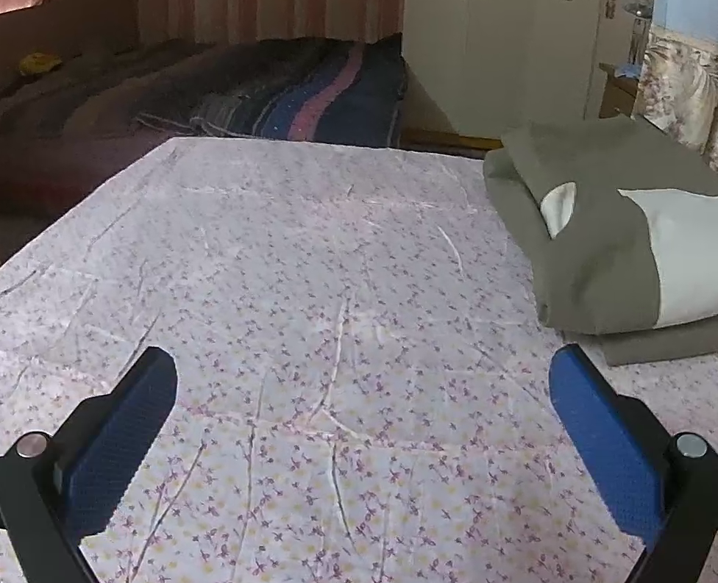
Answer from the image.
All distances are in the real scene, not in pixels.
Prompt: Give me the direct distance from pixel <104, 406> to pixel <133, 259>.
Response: 35.6 centimeters

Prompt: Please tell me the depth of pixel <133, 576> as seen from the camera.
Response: 17.5 centimeters

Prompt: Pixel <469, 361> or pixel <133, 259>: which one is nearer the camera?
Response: pixel <469, 361>

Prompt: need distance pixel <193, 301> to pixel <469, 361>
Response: 21.7 centimeters

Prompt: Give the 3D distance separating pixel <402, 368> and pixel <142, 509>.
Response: 18.8 centimeters

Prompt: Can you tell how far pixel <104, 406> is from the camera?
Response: 7.9 centimeters

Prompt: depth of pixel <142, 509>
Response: 20.7 centimeters

